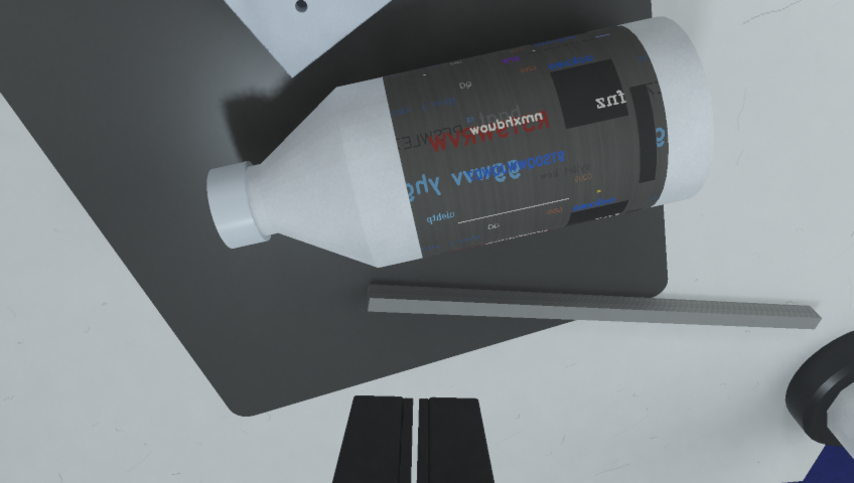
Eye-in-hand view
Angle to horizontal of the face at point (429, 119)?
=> 53 degrees
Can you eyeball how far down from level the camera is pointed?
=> 55 degrees
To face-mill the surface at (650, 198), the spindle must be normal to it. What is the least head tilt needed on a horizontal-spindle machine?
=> 59 degrees
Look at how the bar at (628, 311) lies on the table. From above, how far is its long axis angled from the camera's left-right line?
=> 9 degrees
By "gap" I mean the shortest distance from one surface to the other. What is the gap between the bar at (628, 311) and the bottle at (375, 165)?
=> 46 mm
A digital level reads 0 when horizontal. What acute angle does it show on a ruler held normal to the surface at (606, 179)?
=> 85 degrees
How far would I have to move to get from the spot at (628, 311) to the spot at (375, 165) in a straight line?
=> 180 mm
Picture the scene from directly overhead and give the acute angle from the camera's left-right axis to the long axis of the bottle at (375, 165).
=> 10 degrees
